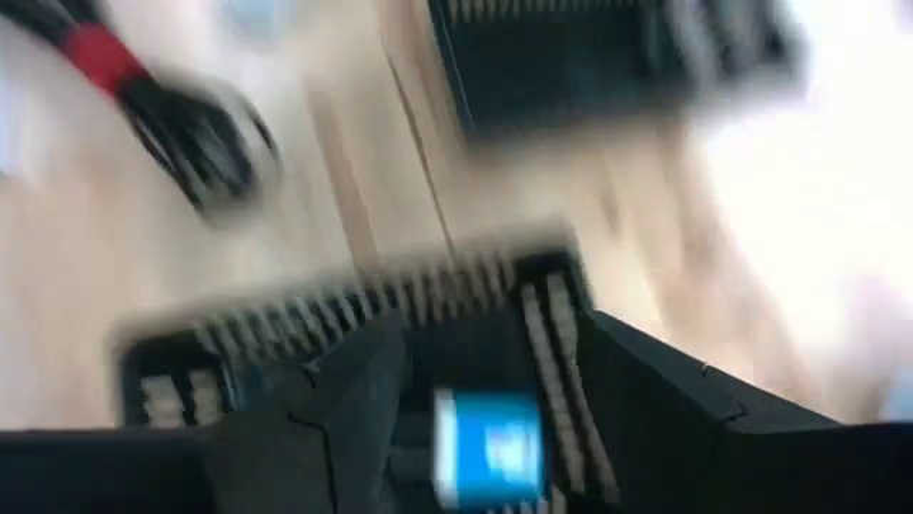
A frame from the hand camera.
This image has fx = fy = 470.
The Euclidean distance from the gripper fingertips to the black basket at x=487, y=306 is 10.5 centimeters.
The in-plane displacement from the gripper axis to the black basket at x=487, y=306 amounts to 0.4 centimeters right and 4.1 centimeters down.
